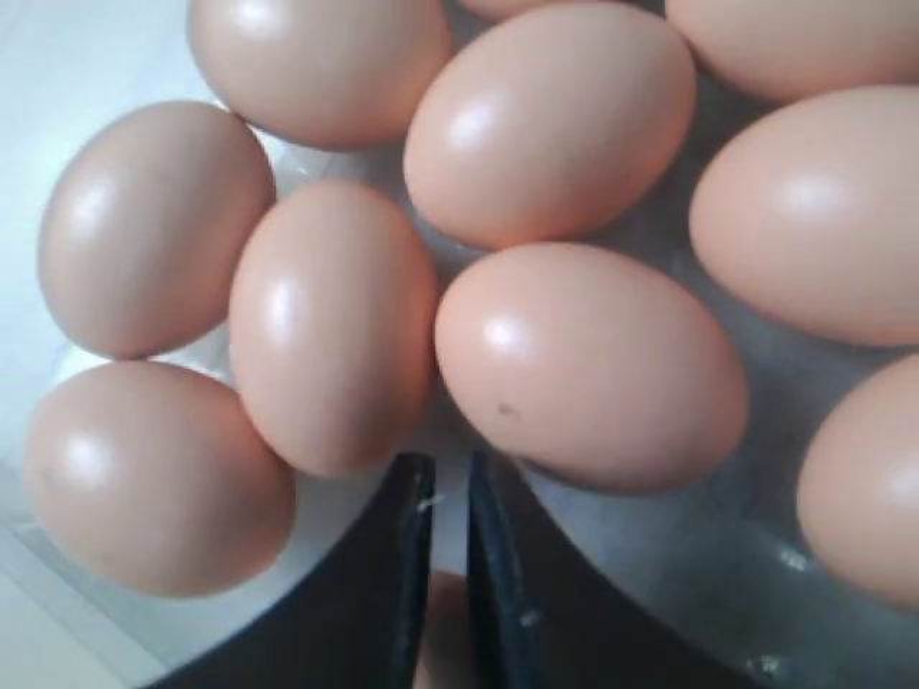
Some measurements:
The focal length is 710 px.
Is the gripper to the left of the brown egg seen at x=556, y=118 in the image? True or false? True
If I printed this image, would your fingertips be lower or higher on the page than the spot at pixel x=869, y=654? Higher
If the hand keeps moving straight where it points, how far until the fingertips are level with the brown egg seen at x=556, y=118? About 21 mm
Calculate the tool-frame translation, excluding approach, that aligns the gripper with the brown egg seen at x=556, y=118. 17 mm right, then 61 mm up
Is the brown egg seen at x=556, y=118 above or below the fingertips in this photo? Above
